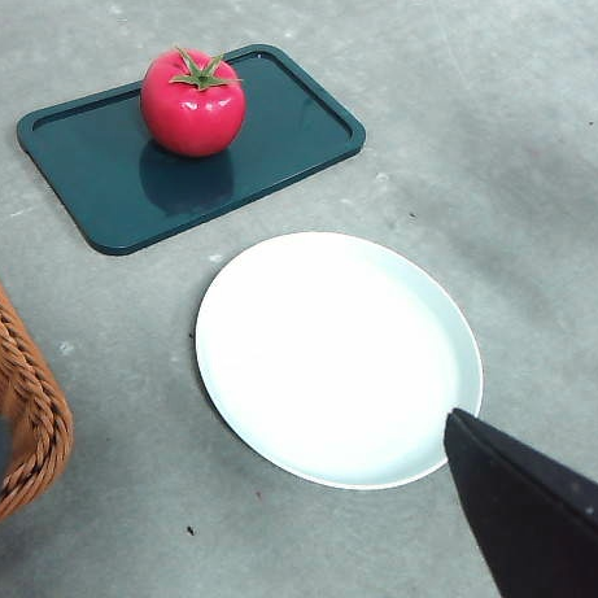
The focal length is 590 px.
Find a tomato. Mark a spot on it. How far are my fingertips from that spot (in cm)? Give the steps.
Where the fingertips would meet: at (234, 428), depth ≈ 12.3 cm
Tomato: at (192, 101), depth ≈ 43.6 cm
Forward = object depth - fingertip depth = 43.6 - 12.3 = 31.3 cm
Right of the fingertips ≈ -2.9 cm
Down from the fingertips ≈ -16.7 cm
Total distance = sqrt(forward^2 + right^2 + down^2) = sqrt(31.3^2 + (-2.9)^2 + (-16.7)^2) = 35.6 cm
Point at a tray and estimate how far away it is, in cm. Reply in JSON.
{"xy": [286, 131], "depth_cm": 51.8}
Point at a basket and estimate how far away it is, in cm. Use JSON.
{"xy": [1, 366], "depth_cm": 30.7}
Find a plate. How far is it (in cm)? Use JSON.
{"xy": [337, 352], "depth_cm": 39.2}
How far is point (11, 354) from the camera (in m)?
0.299
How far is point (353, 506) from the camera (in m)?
0.339
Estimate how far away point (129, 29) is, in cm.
58.5
